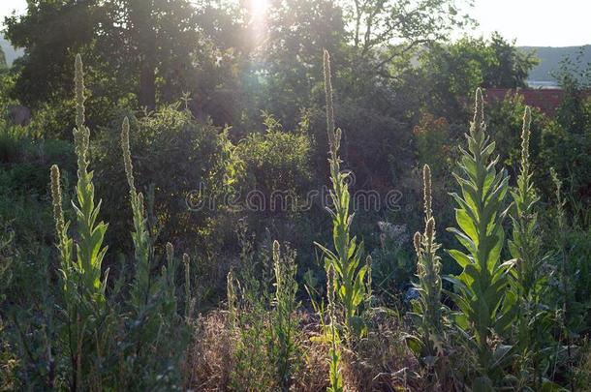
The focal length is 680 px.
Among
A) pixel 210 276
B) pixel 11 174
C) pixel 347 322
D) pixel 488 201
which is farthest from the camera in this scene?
pixel 11 174

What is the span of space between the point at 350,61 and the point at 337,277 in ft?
46.6

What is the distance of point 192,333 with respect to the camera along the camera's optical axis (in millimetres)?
3582

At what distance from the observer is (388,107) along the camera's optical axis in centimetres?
1328

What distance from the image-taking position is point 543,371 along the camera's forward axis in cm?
366

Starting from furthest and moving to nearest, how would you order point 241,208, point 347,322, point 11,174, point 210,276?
point 11,174, point 241,208, point 210,276, point 347,322

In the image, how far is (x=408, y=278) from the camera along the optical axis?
6.11 m

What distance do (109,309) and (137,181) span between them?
12.6ft

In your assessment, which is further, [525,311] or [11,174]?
[11,174]

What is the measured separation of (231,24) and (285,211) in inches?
541

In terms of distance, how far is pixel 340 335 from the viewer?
455 centimetres

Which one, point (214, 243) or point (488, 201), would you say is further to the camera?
point (214, 243)

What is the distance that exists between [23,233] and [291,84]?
36.8 ft

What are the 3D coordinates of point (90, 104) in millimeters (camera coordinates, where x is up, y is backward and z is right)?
(2748, -20266, -6119)

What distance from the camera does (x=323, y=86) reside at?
48.3 feet

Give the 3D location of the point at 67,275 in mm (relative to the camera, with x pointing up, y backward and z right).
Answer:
(-388, -3314, -1114)

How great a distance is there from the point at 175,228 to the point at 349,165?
4.41 meters

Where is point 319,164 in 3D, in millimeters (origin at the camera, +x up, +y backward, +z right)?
(490, -10398, 364)

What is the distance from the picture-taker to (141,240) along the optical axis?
137 inches

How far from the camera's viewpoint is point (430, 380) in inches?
151

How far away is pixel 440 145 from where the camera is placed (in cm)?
1037

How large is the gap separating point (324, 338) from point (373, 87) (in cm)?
1018

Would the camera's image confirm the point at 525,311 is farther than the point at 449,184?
No
